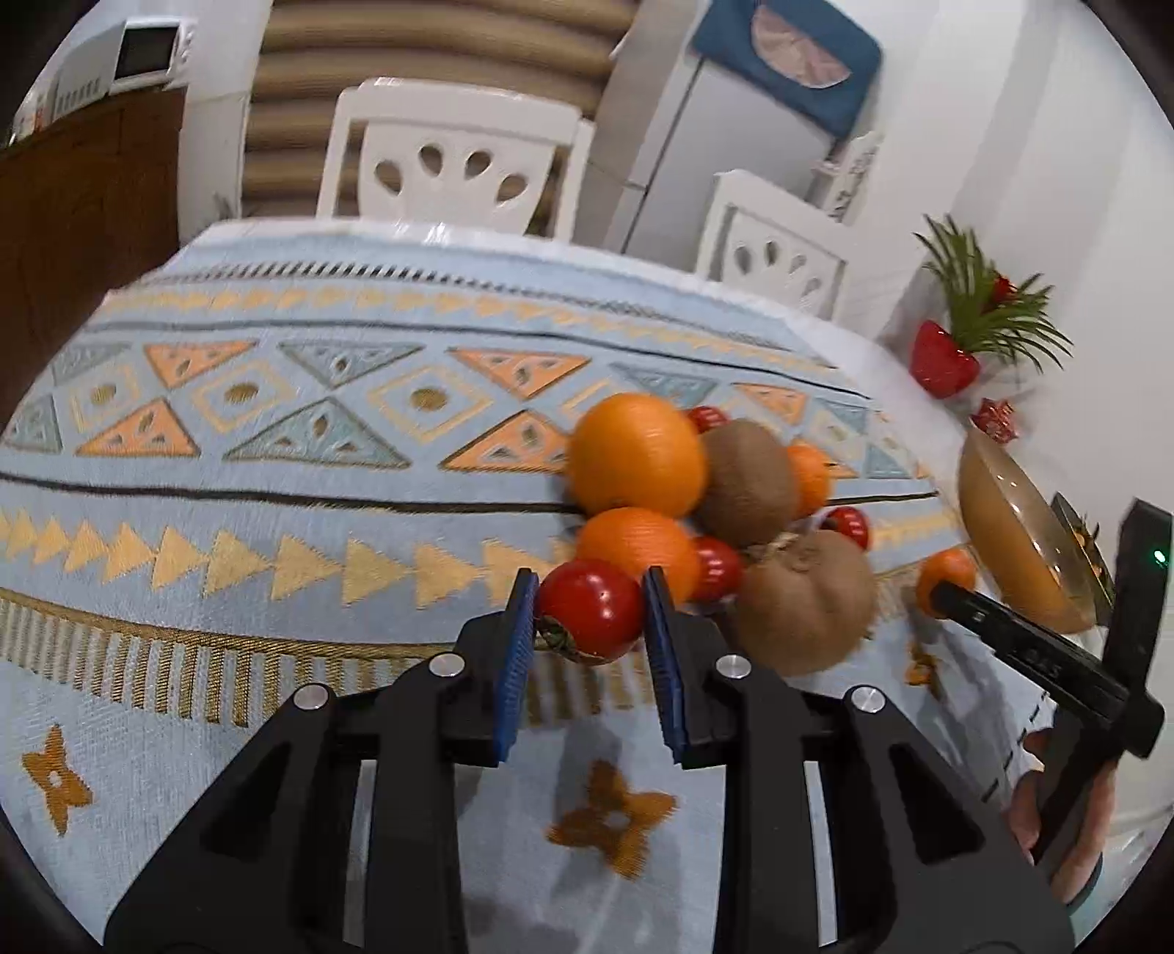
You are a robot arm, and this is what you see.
### Is the small red tomato @ column 588, row 607 small enough across to fit a 2 in opening? Return JSON.
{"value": true}

### Quick one: the small red tomato @ column 588, row 607 or the brown kiwi @ column 748, row 505, which is farther out from the camera? Return JSON.
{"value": "brown kiwi"}

